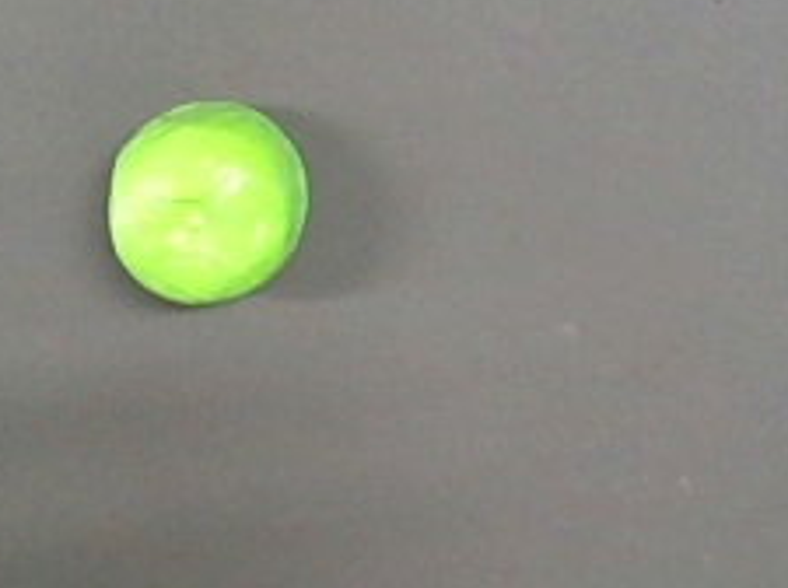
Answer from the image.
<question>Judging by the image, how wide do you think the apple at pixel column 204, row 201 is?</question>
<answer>3.0 in</answer>
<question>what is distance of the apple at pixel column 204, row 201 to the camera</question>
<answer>19.3 in</answer>
